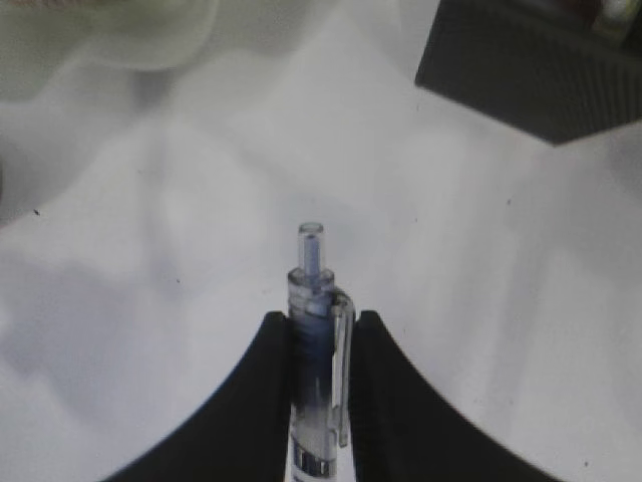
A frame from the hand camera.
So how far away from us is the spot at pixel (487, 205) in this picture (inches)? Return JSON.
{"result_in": 8.7}
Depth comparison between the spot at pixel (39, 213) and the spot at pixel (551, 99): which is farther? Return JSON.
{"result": "spot at pixel (39, 213)"}
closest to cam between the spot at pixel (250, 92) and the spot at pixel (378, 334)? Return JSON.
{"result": "spot at pixel (378, 334)"}
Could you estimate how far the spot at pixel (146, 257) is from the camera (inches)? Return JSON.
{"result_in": 9.6}
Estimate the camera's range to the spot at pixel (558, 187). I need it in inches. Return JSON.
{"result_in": 8.6}
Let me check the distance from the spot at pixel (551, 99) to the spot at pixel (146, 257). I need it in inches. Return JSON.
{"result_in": 7.5}
